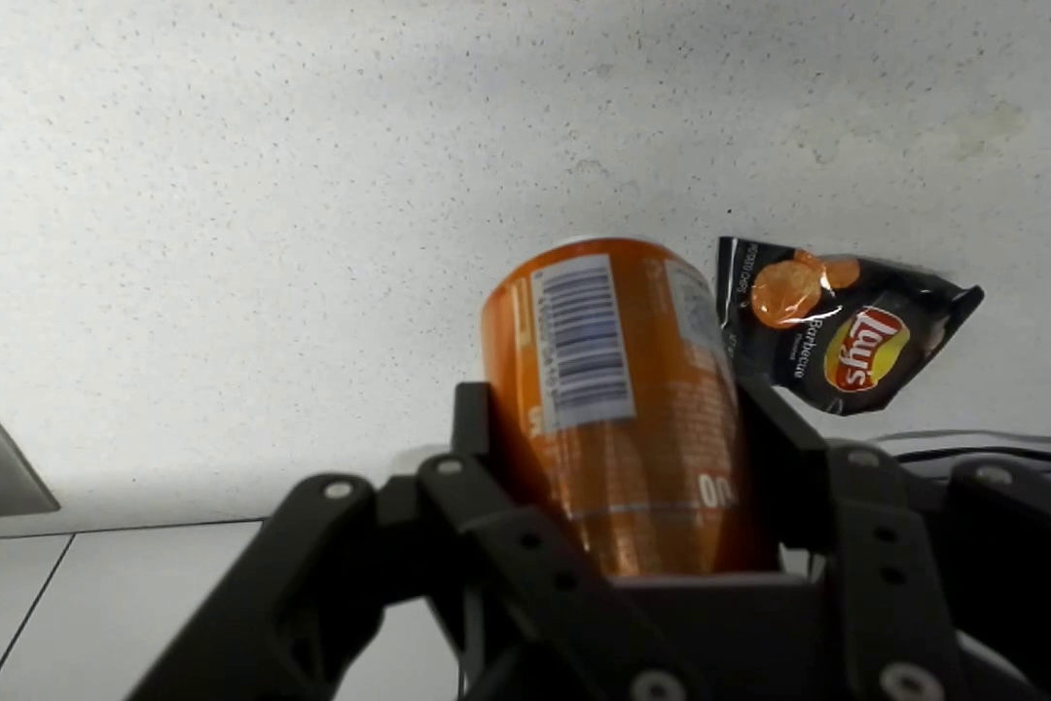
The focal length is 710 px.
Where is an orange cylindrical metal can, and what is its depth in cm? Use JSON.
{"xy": [618, 424], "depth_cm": 13.2}
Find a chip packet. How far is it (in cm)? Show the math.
Position in the image: (839, 322)
Edge pixels: (829, 411), (853, 257)
Span in pixels = √((853 − 829)² + (411 − 257)²) = 156 px
Real span ≈ 11.0 cm
Distance from the camera = focal length × real span ÷ span in pixels = 710 × 11.0 ÷ 156 = 50.1 cm
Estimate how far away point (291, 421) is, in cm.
61.4
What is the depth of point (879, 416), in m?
0.59
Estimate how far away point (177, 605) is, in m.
0.64
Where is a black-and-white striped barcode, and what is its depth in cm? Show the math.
Position in the image: (579, 339)
Edge pixels: (537, 349), (623, 335)
Span in pixels = √((623 − 537)² + (349 − 335)²) = 87 px
Real span ≈ 1.8 cm
Distance from the camera = focal length × real span ÷ span in pixels = 710 × 1.8 ÷ 87 = 14.7 cm
